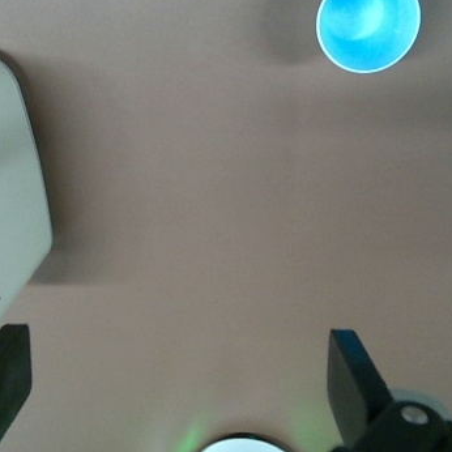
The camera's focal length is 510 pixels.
In image space from the wrist cam, does the gripper go up or down toward the gripped blue cup located at <369, 12>? up
How far to the left or right of where the gripper is pointing is the gripped blue cup located at <369, 12>? I need it in m. 0.150 right
how far do the fingers have to go forward to get to the gripped blue cup located at <369, 12>
I need it in m. Leave out the unit. 0.301
